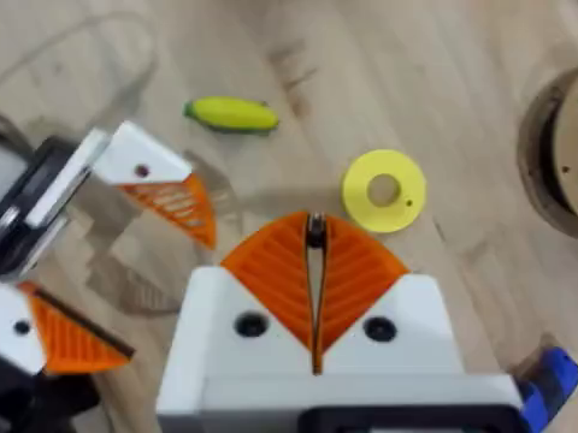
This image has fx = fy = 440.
Q: Tell me which of pixel (576,120) and pixel (464,214) sits nearer to the lens.
A: Pixel (576,120)
Q: Depth estimate for the vegetable at (231,114), please.
A: 0.434 m
Q: Check whether the distance from the camera to pixel (189,243) exceeds 0.8 m. (yes/no)
A: No
Q: Length of the straight line joining pixel (344,184) and the vegetable at (231,114)?
A: 0.135 m
Q: Estimate how far from the lens pixel (87,217) is.
A: 0.465 m
Q: What's the depth of pixel (137,99) in this frame?
A: 0.460 m
Q: What distance is pixel (37,76) from the camera at?
A: 0.454 m
